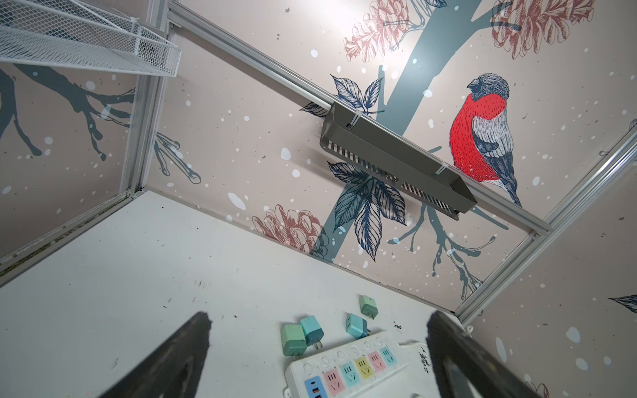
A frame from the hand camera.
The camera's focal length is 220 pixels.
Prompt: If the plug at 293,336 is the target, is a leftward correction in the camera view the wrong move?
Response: no

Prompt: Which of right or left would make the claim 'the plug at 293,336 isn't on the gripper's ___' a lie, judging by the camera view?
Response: left

